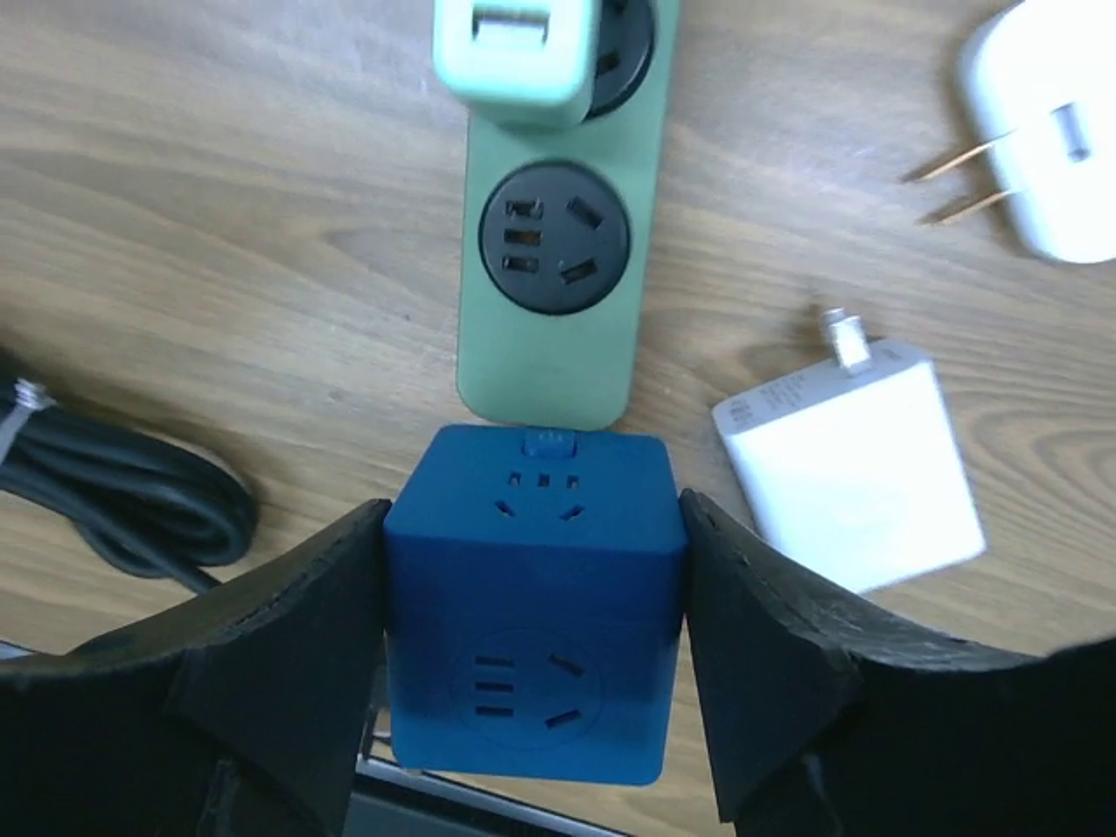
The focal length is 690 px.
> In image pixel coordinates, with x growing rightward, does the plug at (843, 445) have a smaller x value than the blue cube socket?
No
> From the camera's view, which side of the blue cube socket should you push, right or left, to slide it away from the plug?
Right
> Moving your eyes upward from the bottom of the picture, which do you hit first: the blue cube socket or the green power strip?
The blue cube socket
